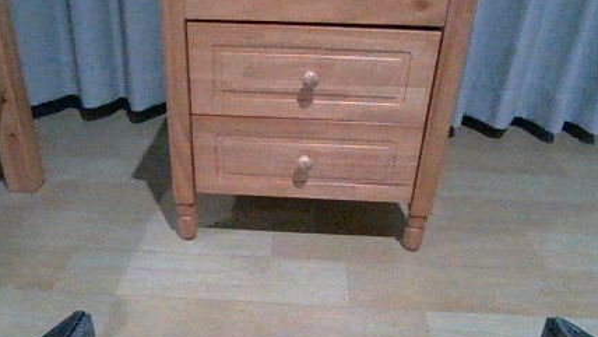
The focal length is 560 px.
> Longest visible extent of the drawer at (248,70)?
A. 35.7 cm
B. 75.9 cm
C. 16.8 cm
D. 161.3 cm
A.
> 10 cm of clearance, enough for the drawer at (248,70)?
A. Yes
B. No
B.
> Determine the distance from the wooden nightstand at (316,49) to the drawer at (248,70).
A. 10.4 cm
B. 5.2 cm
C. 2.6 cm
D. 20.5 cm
A.
